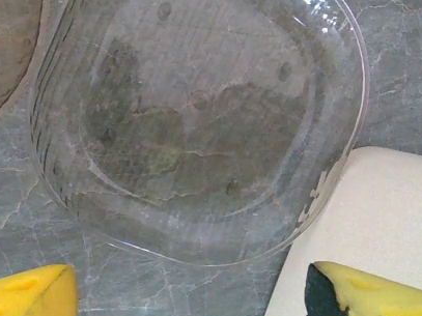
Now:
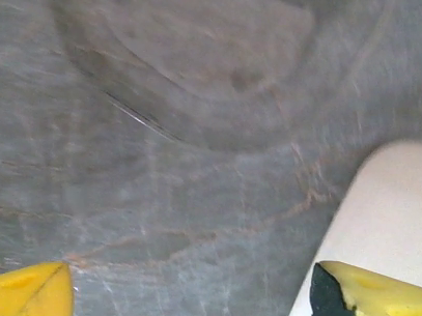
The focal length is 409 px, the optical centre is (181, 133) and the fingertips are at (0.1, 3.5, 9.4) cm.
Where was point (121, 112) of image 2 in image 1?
[125, 244]
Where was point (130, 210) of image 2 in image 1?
out of view
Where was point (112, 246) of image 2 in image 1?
out of view
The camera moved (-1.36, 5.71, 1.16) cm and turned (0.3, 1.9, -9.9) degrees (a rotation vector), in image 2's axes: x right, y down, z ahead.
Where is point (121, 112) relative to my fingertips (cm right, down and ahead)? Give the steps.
In image 1: (125, 244)
Lens distortion: small
With the camera's turn undone = (125, 244) rotated by (-0.3, -1.9, 9.9) degrees = (92, 234)
Disparity in y = 234 - 112 = 122 px
Pixels from centre = 234 - 133 = 101 px
Depth = (focal length · move down - pixels from centre · move ahead) / disparity = (409 · 5.71 - 101 · 1.16) / 122 = (2335.39 - 117.16) / 122 = 2218.23 / 122 = 18.2 cm
Right of the camera = (x - centre x) · depth / focal length = (121 - 181) · 18.2 / 409 = -2.7 cm
Down from the camera = (y - centre y) · depth / focal length = (112 - 133) · 18.2 / 409 = -0.9 cm
Offset = (right, down, depth) - fingertips = (-2.7, -0.9, 18.2) - (0.1, 3.5, 9.4) = (-2.8, -4.4, 8.8) cm
Between the fingers? no
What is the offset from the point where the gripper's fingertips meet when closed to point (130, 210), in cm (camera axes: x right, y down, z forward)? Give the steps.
In image 1: out of view, so can't triangulate
Estimated depth ≈ 19.6 cm
Right of the camera = (x - centre x) · depth / focal length = (130 - 181) · 19.6 / 409 = -2.4 cm
Down from the camera = (y - centre y) · depth / focal length = (210 - 133) · 19.6 / 409 = 3.7 cm
Offset = (right, down, depth) - fingertips = (-2.4, 3.7, 19.6) - (0.1, 3.5, 9.4) = (-2.5, 0.2, 10.2) cm
Between the fingers? no
